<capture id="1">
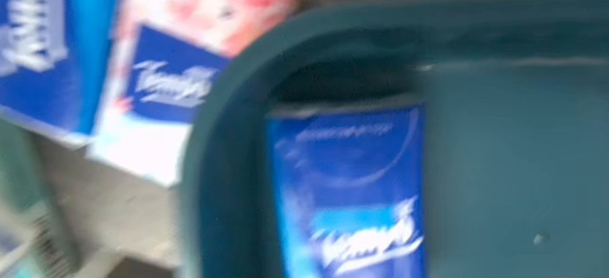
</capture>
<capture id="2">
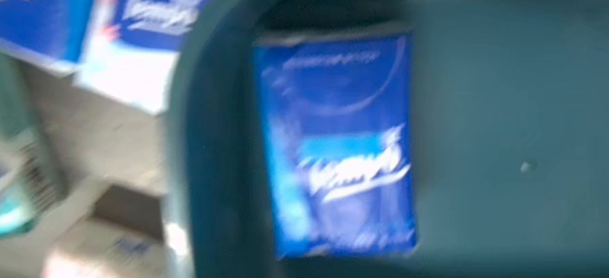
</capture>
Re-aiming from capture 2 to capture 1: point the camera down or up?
up

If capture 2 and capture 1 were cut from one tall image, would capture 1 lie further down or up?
up

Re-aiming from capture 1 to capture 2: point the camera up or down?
down

